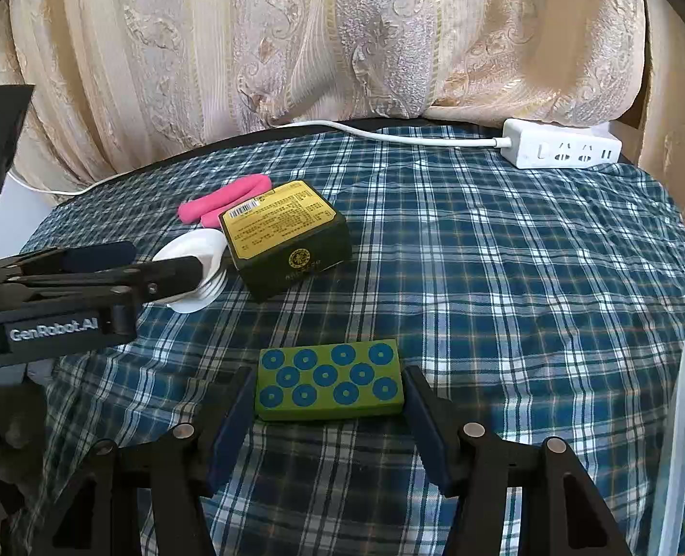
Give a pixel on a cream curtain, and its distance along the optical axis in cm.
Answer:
(329, 43), 23.3 centimeters
